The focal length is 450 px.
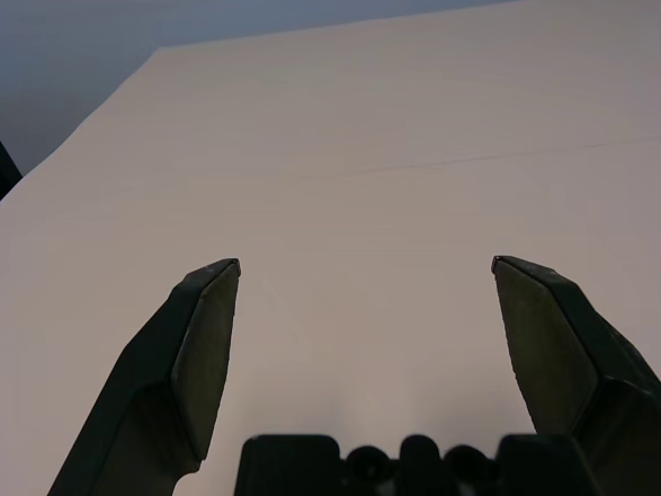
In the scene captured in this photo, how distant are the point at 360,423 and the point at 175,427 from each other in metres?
0.110

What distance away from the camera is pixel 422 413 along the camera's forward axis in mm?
178

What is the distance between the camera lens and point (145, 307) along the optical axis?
24.1 centimetres

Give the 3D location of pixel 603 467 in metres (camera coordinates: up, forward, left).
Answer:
(-0.038, 0.075, -0.047)

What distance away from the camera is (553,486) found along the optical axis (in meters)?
0.054

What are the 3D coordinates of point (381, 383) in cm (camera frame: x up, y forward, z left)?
(-5.9, 19.1, -2.2)

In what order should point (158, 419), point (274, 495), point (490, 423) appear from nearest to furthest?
point (274, 495) → point (158, 419) → point (490, 423)

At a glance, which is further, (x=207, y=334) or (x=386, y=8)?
(x=386, y=8)

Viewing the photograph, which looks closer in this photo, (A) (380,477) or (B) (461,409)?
(A) (380,477)

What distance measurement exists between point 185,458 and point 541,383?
0.242ft

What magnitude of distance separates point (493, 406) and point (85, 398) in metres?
0.177

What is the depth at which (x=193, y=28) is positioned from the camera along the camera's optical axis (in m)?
0.675

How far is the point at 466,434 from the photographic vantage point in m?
0.168

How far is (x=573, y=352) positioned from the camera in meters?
0.080

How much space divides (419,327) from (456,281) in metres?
0.039

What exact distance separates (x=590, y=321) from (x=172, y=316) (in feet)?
0.265

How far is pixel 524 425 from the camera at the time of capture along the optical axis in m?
0.168

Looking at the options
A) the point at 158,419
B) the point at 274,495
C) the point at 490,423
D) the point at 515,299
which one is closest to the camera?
the point at 274,495

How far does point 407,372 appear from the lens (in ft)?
0.637

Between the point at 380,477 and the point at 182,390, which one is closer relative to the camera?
the point at 380,477

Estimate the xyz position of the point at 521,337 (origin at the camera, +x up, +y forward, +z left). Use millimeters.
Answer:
(-21, 103, -45)

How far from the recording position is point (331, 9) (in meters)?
0.646

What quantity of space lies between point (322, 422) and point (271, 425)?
0.068 ft
